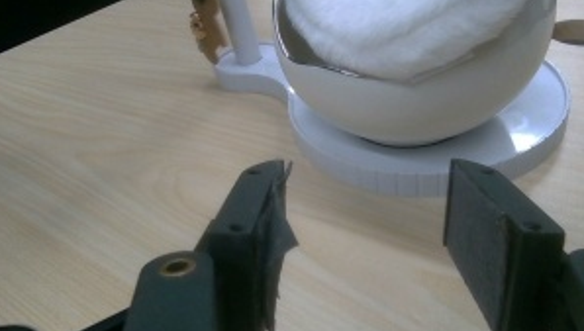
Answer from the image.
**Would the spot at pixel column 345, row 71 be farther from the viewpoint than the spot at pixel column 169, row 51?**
nope

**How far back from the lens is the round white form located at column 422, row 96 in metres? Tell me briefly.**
Roughly 0.166 m from the viewpoint.

